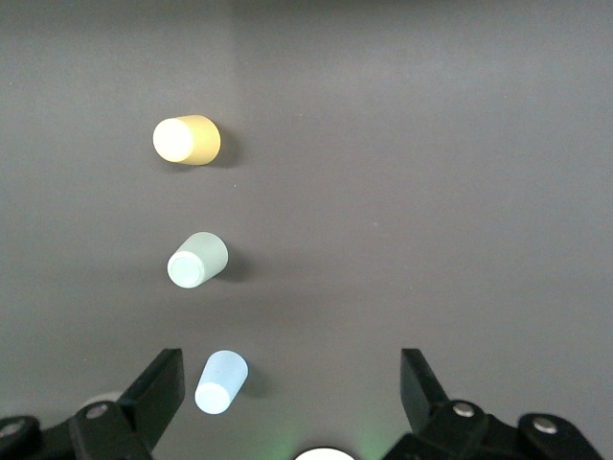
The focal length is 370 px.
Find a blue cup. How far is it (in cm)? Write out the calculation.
Position in the image: (221, 381)
Opposite edges: (205, 412), (235, 353)
Size in the image = sqrt((235 - 205)^2 + (412 - 353)^2) = 66 px
Physical size: about 10.5 cm
Depth = focal length * physical size / size in the image = 370 * 10.5 / 66 = 58.9 cm
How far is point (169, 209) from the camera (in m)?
0.60
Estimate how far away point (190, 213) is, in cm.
60.3
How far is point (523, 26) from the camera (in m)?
0.51
